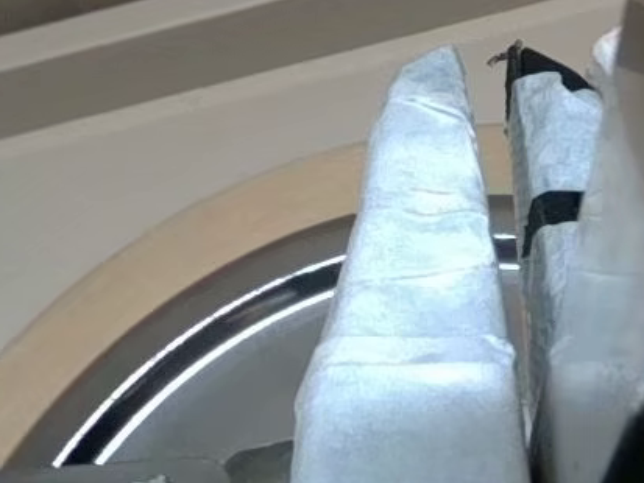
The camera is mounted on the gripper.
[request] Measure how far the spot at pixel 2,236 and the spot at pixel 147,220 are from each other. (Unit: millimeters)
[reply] Roughly 43 millimeters.
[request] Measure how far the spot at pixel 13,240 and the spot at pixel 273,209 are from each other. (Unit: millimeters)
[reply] Roughly 81 millimeters.
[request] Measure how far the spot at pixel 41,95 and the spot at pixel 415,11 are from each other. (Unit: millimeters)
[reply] Roughly 113 millimeters.
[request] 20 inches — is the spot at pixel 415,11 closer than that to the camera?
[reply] Yes
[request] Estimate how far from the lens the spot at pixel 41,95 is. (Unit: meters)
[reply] Somewhere near 0.300 meters.
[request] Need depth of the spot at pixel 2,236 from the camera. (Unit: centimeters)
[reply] It's 29.6 centimeters away.
